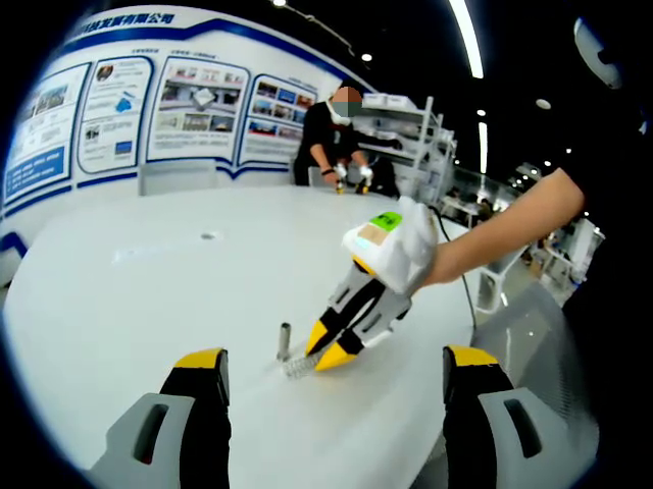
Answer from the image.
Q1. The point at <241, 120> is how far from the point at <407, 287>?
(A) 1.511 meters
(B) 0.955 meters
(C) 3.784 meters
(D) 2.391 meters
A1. (D)

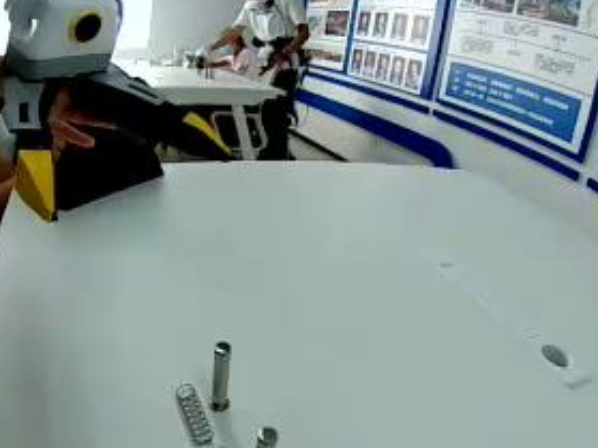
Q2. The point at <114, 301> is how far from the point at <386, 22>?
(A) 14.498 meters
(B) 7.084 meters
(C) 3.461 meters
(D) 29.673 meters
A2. (C)

